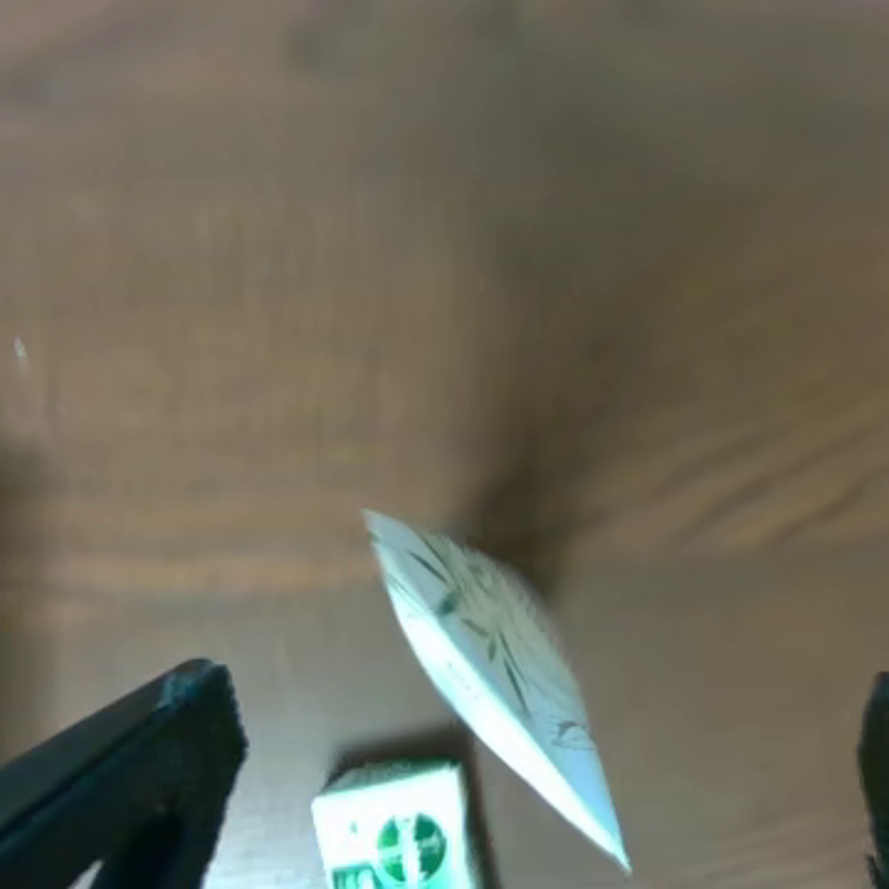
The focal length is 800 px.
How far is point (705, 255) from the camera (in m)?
0.381
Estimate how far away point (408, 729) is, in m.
0.334
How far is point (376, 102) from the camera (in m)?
0.380
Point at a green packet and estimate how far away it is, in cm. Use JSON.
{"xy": [388, 813], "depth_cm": 30.6}
